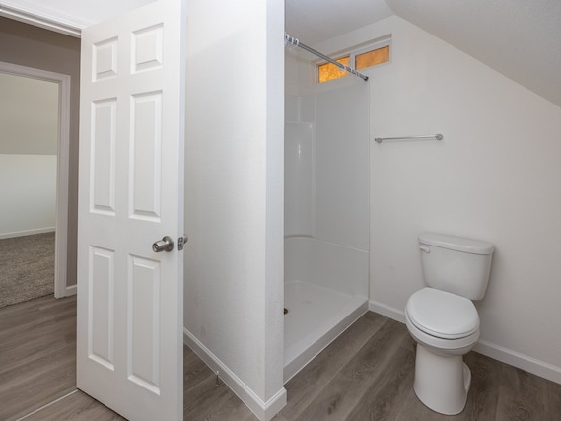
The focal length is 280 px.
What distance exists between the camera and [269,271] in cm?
133

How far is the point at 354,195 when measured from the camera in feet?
8.00

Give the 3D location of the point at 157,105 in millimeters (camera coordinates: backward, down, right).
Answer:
(-1149, -439, -519)

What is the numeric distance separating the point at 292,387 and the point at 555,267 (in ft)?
5.28

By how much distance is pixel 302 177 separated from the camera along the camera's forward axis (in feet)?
9.26

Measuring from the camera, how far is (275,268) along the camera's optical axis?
1363 millimetres

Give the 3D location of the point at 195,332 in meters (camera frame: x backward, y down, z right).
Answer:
(-1.84, 0.82, -0.57)

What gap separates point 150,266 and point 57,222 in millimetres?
1948

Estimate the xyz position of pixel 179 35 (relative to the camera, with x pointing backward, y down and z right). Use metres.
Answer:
(-1.09, -0.70, -0.40)

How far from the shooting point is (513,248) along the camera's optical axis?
1709mm

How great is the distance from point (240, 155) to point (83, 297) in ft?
3.59

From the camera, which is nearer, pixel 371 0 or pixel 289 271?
pixel 371 0

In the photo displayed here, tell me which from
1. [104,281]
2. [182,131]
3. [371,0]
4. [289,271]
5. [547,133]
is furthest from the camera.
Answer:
[289,271]

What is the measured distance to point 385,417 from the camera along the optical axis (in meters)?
1.36

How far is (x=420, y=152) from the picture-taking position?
2.03 metres

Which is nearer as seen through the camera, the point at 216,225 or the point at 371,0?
the point at 216,225

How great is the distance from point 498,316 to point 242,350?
1.61 m

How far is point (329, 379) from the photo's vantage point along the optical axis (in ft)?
5.24

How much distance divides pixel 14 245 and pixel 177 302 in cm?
454

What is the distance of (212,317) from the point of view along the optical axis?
1680 millimetres

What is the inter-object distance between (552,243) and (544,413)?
0.87m

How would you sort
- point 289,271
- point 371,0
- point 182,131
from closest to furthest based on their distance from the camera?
point 182,131, point 371,0, point 289,271

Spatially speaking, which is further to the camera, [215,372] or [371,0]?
[371,0]
